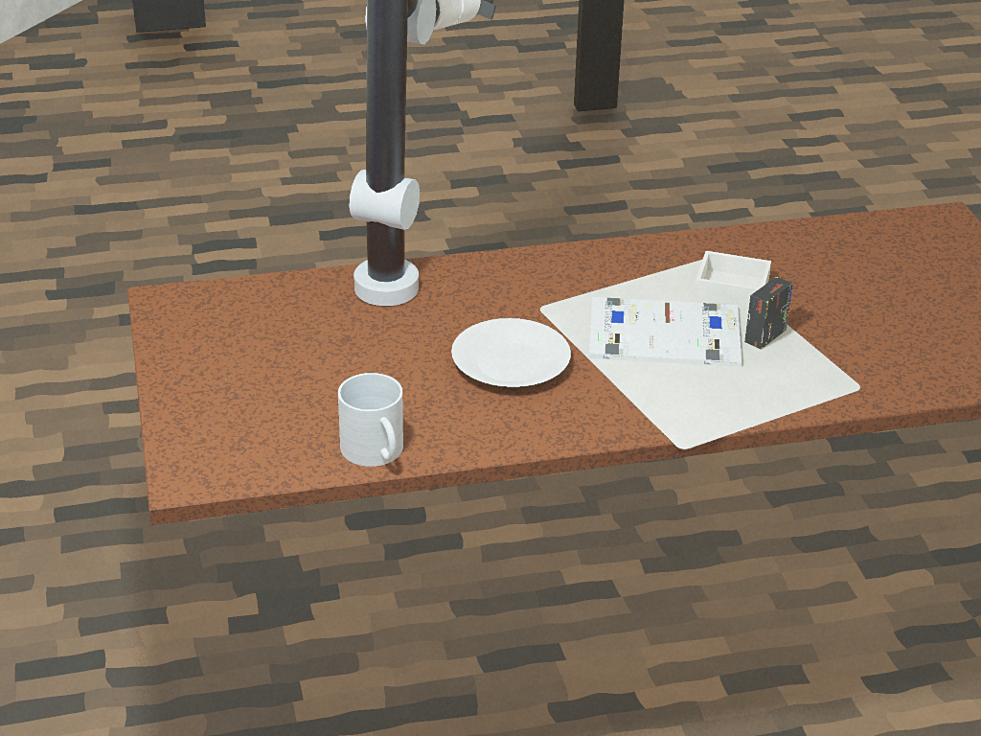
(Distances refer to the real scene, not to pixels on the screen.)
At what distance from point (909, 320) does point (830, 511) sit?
867 millimetres

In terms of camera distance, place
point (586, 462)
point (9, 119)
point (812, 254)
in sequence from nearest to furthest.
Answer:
point (586, 462)
point (812, 254)
point (9, 119)

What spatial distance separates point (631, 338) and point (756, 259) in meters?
0.293

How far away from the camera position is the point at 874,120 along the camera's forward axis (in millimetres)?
4965

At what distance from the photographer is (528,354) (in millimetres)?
2674

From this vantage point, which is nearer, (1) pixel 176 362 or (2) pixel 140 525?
(1) pixel 176 362

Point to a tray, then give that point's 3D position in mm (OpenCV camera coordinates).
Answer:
(730, 278), at (394, -147, 2860)

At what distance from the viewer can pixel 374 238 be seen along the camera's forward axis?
8.969 feet

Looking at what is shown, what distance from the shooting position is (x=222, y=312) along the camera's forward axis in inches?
108.60

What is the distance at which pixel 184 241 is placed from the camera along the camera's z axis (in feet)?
14.333

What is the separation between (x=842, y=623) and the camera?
3.293 metres

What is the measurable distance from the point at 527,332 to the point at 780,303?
393 millimetres

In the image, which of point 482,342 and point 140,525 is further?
point 140,525

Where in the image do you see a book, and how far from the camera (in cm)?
(665, 332), 271.9 cm

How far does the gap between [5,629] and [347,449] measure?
112.0 cm

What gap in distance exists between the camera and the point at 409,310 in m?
2.772

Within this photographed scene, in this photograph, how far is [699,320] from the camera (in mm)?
2747

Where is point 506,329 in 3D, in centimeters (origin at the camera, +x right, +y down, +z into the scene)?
(2.5, -6.0, 270.9)

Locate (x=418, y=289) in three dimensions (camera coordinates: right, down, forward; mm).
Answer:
(-117, -126, 2811)
